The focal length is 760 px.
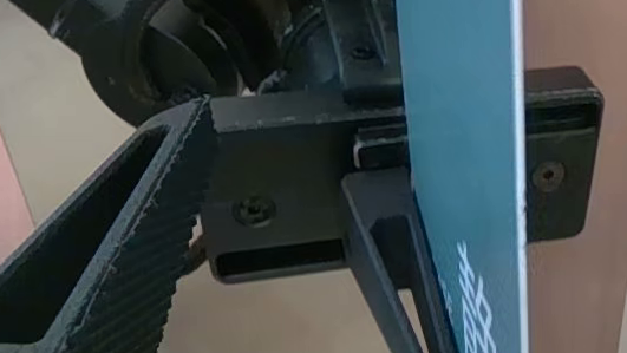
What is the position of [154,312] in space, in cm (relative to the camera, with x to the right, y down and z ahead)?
(-1.9, 1.7, 10.0)

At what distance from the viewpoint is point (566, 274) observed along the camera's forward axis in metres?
0.761

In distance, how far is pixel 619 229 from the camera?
60.4 centimetres

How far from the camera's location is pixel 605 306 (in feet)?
2.241

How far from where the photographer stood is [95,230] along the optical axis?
0.329 ft

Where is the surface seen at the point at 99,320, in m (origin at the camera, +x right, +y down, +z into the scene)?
(-0.022, 0.015, 0.085)

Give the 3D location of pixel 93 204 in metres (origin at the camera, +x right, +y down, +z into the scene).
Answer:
(-0.027, 0.004, 0.101)

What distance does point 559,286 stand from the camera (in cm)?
79.3

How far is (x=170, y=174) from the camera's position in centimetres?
10.8

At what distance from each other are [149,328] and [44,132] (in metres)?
0.611

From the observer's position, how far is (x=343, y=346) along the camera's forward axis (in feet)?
2.985

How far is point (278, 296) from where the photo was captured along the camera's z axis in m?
0.844

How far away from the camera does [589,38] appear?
1.794 ft
